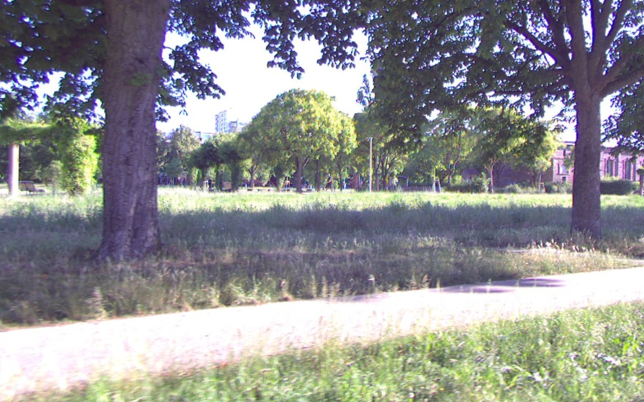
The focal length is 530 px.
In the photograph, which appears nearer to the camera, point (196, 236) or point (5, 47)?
point (5, 47)

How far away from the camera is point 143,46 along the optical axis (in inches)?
279

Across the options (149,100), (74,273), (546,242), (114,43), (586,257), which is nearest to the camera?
(74,273)

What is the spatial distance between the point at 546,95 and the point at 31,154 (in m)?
74.0

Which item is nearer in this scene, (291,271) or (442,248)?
(291,271)

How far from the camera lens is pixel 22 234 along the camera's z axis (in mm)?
9288

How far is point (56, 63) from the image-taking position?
357 inches

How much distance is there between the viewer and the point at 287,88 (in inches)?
1648

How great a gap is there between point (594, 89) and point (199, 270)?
9.96 metres

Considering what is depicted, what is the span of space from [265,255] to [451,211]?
9701 millimetres

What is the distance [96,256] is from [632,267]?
8338 millimetres

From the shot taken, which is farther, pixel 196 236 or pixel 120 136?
pixel 196 236

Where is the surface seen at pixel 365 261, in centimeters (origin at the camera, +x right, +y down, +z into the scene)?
(60, 80, 741)

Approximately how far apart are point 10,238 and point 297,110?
3199 centimetres

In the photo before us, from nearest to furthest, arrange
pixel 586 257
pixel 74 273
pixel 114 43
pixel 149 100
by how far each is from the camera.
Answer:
pixel 74 273 → pixel 114 43 → pixel 149 100 → pixel 586 257

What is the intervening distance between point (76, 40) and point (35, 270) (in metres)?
3.58

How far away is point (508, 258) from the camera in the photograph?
8.56 meters

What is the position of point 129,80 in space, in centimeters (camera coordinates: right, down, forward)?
(-249, -151, 696)

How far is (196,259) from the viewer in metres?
7.36

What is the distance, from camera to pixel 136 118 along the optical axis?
7.09m

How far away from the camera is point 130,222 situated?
727 cm

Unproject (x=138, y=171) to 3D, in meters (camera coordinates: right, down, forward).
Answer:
(-2.44, -0.39, 7.19)

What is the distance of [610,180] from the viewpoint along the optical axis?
6457 centimetres
